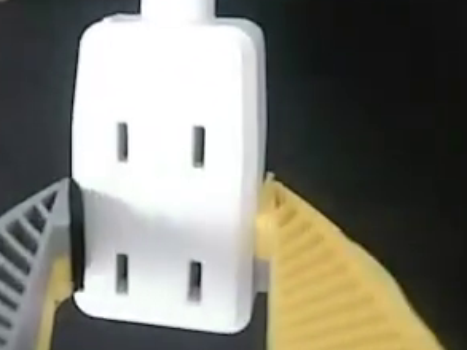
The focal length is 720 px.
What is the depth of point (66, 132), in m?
0.17
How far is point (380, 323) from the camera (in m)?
0.09
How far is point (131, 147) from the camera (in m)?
0.12
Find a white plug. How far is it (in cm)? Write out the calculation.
Position in the image: (171, 120)
Endpoints: (73, 148), (264, 154)
Size in pixels = √((264 - 73)² + (154 - 148)²) = 191 px
Actual size ≈ 3.2 cm
Distance = focal length · actual size / size in pixels = 720 · 3.2 / 191 = 12.1 cm
